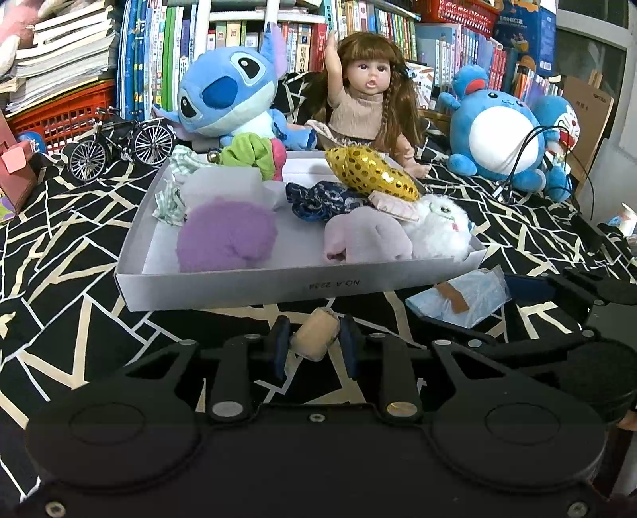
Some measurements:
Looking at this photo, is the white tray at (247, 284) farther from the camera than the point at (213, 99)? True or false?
False.
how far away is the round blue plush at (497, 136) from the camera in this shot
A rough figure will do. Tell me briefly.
Somewhere near 43 cm.
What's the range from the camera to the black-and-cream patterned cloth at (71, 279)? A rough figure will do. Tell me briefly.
I'd say 19 cm.
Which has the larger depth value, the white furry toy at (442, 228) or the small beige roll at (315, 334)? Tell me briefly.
The white furry toy is the farther one.
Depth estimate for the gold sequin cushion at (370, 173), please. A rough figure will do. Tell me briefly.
It's roughly 26 cm from the lens.
